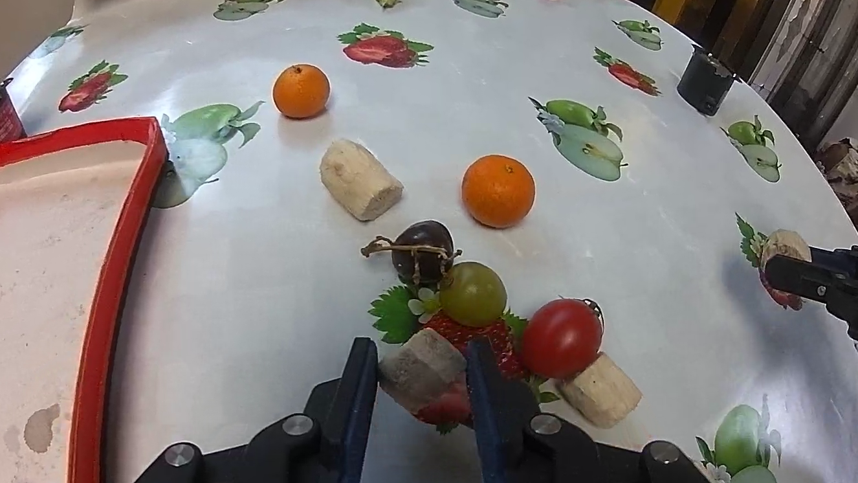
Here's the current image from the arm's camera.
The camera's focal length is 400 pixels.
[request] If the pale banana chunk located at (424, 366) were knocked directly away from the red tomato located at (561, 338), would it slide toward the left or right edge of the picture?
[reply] left
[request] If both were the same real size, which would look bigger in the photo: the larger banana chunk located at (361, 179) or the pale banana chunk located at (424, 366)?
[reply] the pale banana chunk
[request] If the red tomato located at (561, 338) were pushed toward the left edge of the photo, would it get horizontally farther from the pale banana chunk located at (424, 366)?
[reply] no
